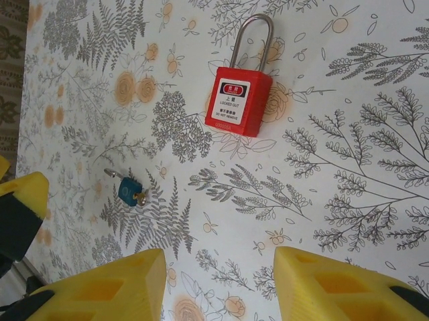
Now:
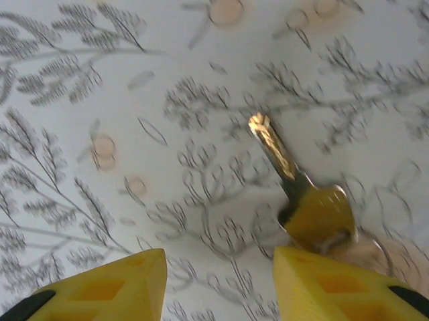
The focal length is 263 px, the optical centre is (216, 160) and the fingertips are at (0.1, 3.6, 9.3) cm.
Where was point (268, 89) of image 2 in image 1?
out of view
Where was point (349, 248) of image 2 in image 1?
out of view
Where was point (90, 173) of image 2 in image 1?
out of view
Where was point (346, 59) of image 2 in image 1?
out of view
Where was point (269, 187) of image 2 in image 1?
out of view
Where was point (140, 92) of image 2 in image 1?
out of view
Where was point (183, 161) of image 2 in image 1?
out of view
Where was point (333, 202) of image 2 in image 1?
out of view
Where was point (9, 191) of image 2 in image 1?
[369, 147]
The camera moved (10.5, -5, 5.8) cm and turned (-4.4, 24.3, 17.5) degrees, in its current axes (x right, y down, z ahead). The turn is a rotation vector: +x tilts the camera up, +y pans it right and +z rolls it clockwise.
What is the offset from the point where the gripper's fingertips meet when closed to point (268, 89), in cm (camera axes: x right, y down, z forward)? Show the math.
Same point in image 1: out of view, so can't triangulate
Estimated depth ≈ 8.6 cm
Right of the camera = (x - centre x) * depth / focal length = (268 - 216) * 8.6 / 263 = 1.7 cm
Down from the camera = (y - centre y) * depth / focal length = (89 - 160) * 8.6 / 263 = -2.3 cm
Offset = (right, down, depth) - fingertips = (1.7, -2.3, 8.6) - (0.1, 3.6, 9.3) = (1.6, -5.9, -0.7) cm
Would the fingertips close on that exact spot? no
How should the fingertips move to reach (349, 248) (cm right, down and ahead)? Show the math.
Same point in image 1: out of view, so can't triangulate
Estimated depth ≈ 8.9 cm
Right of the camera = (x - centre x) * depth / focal length = (349 - 216) * 8.9 / 263 = 4.5 cm
Down from the camera = (y - centre y) * depth / focal length = (248 - 160) * 8.9 / 263 = 3.0 cm
Offset = (right, down, depth) - fingertips = (4.5, 3.0, 8.9) - (0.1, 3.6, 9.3) = (4.4, -0.6, -0.4) cm
Would the fingertips close on that exact spot? maybe
